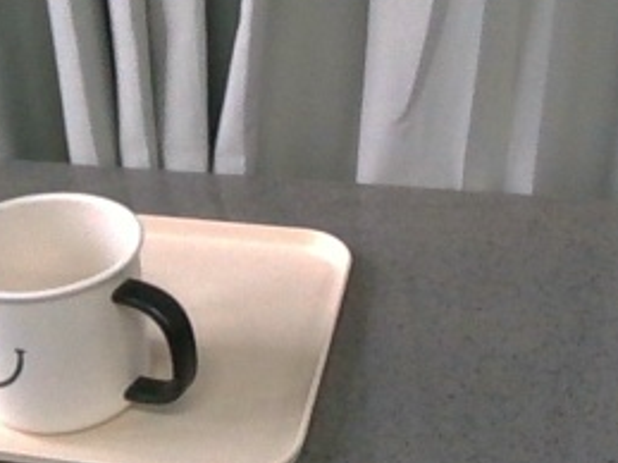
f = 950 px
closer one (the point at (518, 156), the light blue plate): No light blue plate in view
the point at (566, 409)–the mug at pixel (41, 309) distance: 26 centimetres
